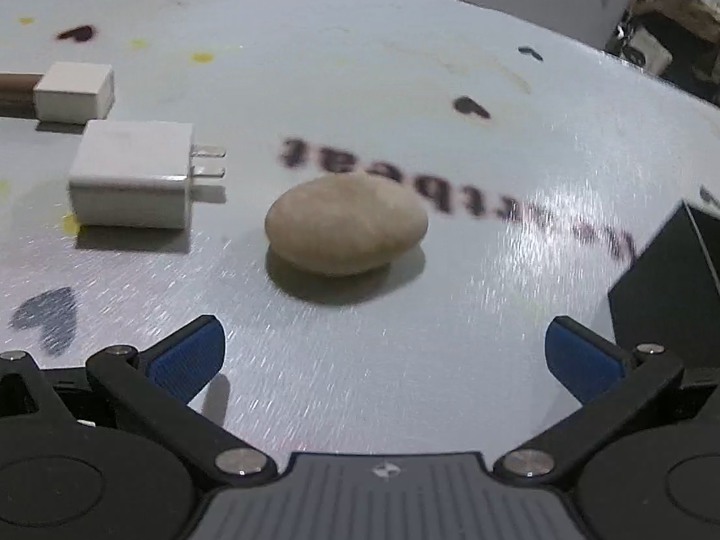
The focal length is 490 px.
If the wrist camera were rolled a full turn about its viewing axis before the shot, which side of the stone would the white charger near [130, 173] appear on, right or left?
left
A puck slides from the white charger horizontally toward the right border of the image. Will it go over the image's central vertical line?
yes
